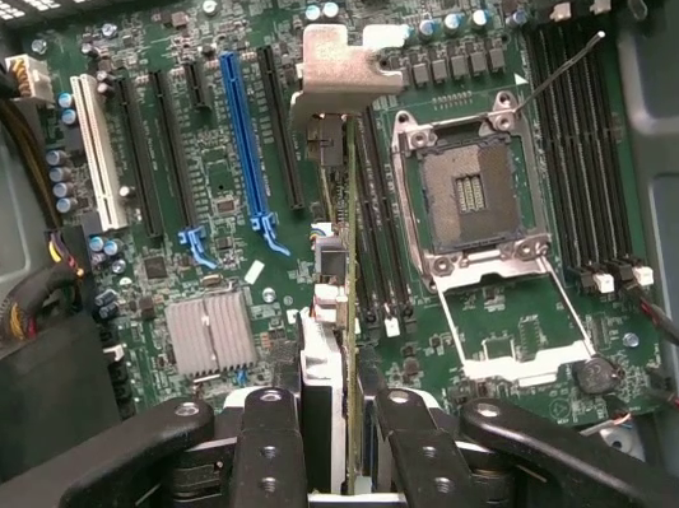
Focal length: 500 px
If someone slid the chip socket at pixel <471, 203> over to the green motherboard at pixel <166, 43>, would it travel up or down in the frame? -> up
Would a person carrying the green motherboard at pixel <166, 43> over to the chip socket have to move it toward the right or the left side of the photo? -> right
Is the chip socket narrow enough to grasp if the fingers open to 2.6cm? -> no
